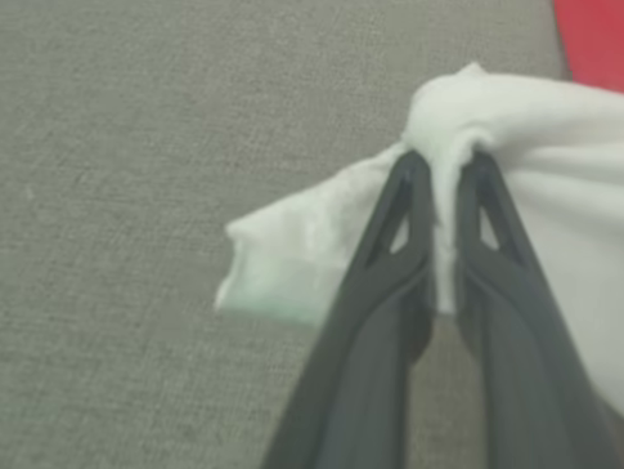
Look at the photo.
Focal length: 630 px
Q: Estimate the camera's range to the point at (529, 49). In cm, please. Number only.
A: 30.3
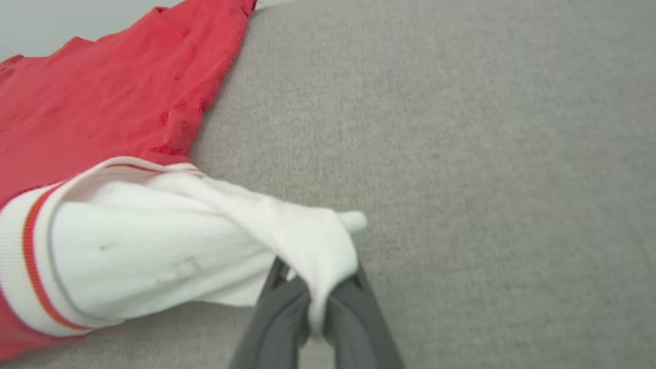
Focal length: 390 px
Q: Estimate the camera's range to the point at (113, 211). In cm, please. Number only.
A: 12.3
